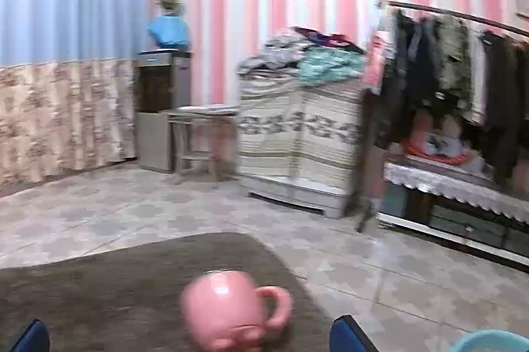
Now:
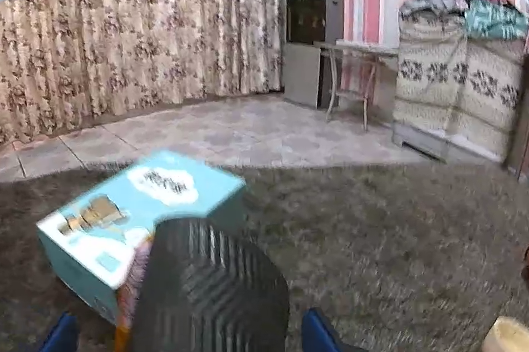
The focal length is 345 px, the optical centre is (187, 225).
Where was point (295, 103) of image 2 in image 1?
[149, 168]
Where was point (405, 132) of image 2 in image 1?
[250, 183]
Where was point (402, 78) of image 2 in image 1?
[243, 134]
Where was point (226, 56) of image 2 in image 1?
[82, 132]
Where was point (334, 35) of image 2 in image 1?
[182, 99]
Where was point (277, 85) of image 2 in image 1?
[132, 154]
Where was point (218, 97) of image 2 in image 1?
[76, 171]
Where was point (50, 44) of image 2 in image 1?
out of view
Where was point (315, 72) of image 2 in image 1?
[165, 138]
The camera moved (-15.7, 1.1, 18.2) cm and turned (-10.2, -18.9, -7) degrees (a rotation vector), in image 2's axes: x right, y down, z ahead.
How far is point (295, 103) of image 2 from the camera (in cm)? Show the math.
Match in image 1: (149, 168)
Lens distortion: too large to triangulate
Estimated depth ≈ 252.5 cm
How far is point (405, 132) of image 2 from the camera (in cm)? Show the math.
Match in image 1: (250, 183)
Lens distortion: too large to triangulate
Estimated depth ≈ 170.8 cm
